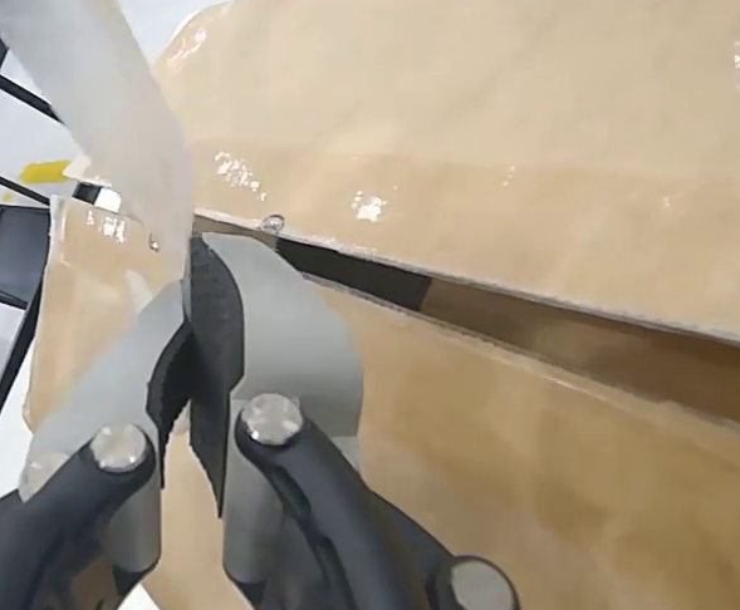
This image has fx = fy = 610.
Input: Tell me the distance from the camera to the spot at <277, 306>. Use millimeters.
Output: About 97 mm.
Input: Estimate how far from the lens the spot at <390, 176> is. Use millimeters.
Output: About 178 mm.
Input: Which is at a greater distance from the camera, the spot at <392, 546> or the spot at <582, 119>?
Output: The spot at <582, 119>.
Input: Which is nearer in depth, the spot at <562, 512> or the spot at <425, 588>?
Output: The spot at <425, 588>.
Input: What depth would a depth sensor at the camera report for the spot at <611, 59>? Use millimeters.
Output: About 157 mm.
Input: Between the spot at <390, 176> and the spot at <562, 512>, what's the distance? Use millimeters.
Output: About 93 mm.
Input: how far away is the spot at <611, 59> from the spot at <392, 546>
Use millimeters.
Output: About 132 mm.
